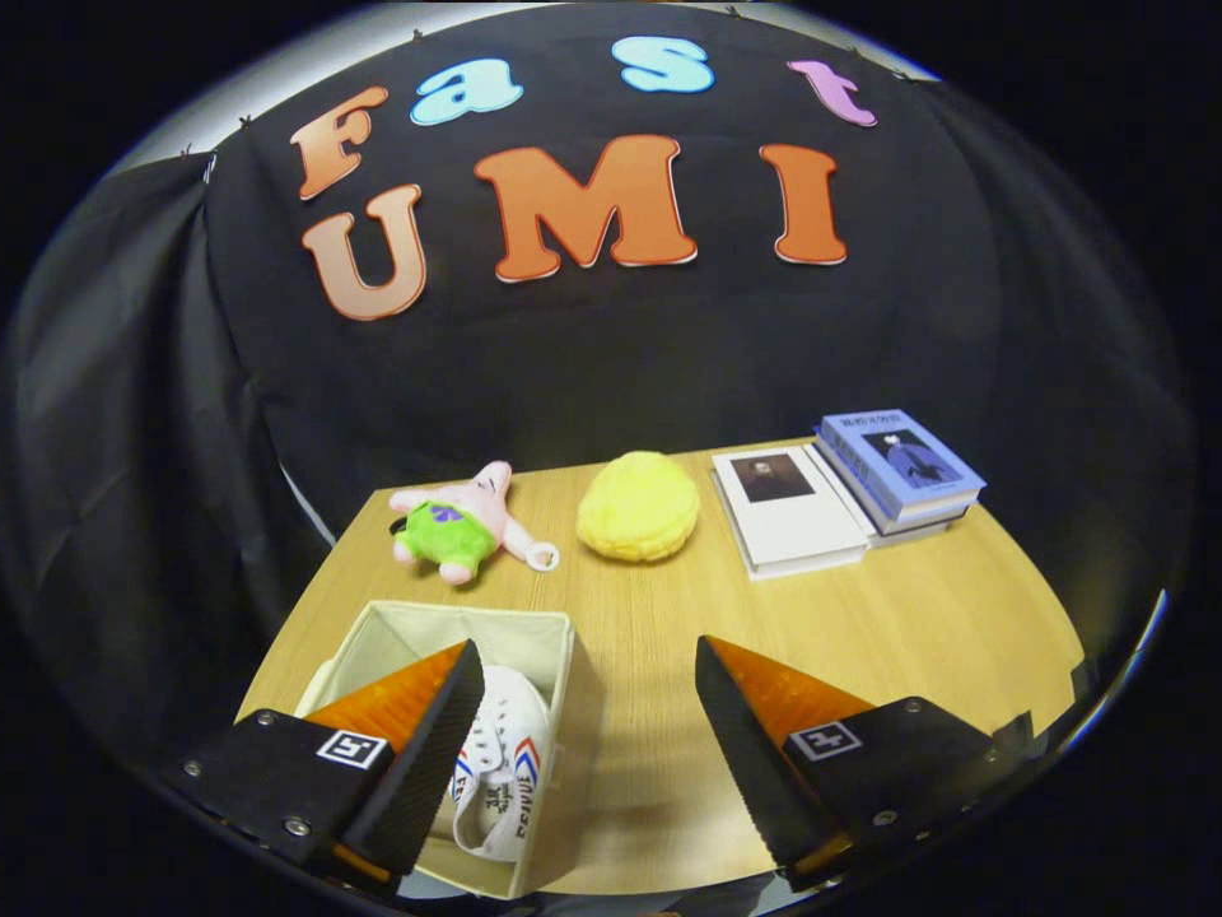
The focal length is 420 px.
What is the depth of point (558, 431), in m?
0.832
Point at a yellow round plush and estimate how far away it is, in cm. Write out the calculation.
Position in the image: (640, 507)
Edge pixels: (587, 490), (696, 526)
Apparent size = sqrt((696 - 587)^2 + (526 - 490)^2) = 115 px
True size ≈ 14.5 cm
Distance from the camera = focal length * true size / apparent size = 420 * 14.5 / 115 = 53.0 cm
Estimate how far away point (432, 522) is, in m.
0.502
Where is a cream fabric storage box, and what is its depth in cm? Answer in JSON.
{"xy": [523, 631], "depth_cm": 29.0}
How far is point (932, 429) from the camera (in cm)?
75.0
